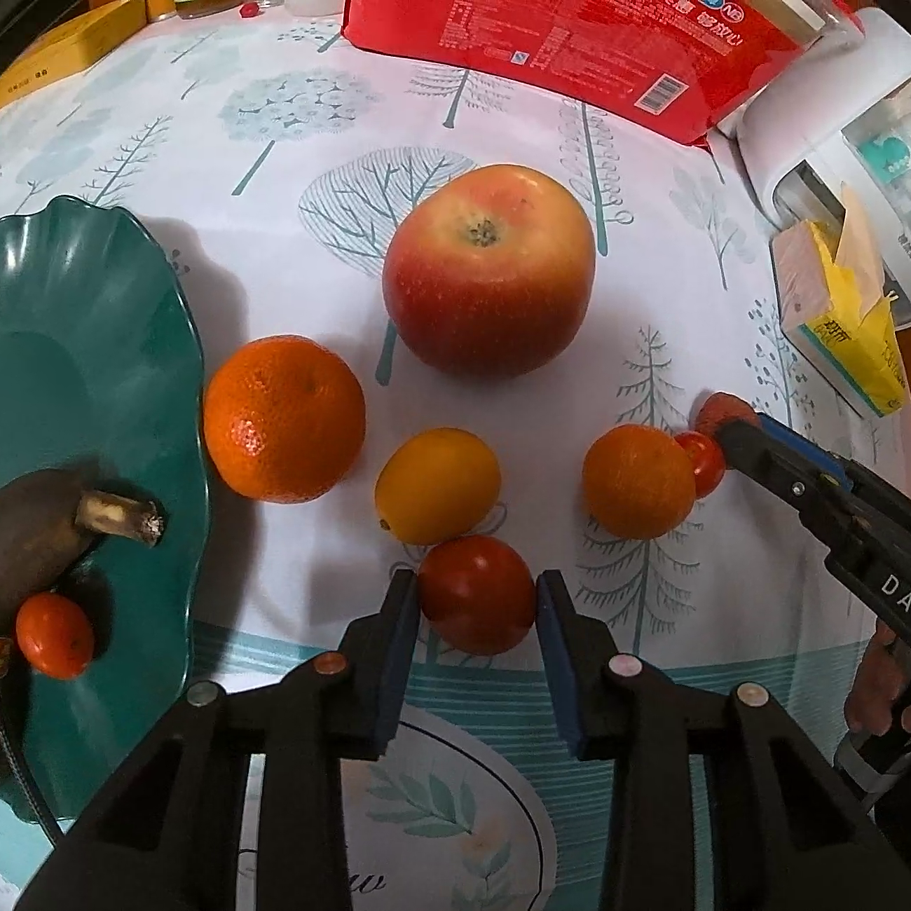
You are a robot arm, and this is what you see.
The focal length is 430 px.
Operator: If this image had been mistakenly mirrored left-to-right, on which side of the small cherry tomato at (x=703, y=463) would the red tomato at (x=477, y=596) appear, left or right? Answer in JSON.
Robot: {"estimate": "right"}
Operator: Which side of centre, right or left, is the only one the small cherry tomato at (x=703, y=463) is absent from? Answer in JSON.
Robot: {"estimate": "left"}
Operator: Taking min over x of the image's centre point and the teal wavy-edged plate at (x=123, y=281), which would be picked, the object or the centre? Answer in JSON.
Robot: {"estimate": "the object"}
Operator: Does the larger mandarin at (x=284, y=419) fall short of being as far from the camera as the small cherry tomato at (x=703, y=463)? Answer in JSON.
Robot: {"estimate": "yes"}
